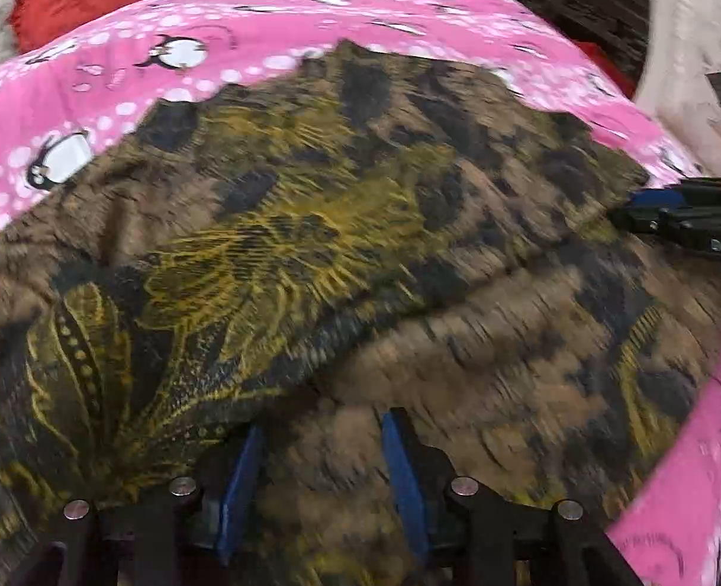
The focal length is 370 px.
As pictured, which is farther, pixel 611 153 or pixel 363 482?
pixel 611 153

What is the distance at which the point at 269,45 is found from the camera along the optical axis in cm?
22.2

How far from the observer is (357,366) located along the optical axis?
137mm

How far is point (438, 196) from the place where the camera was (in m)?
0.189

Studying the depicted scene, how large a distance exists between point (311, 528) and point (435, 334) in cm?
9.0

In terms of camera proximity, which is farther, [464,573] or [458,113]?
[458,113]

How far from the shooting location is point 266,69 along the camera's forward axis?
0.217 metres

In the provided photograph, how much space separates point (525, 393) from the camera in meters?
0.147

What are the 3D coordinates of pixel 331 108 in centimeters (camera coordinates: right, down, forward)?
(-1.5, -11.5, 20.5)

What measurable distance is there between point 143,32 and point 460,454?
331 millimetres

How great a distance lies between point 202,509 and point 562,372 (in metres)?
0.160

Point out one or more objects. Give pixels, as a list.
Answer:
- pale chair [708,45]

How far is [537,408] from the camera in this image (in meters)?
0.144

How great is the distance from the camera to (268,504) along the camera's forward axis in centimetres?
10.8

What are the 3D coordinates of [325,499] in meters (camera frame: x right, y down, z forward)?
(-0.011, 0.072, 0.112)

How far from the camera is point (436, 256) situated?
17.0 cm

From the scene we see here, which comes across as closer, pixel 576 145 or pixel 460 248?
pixel 460 248

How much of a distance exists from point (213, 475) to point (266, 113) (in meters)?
0.198
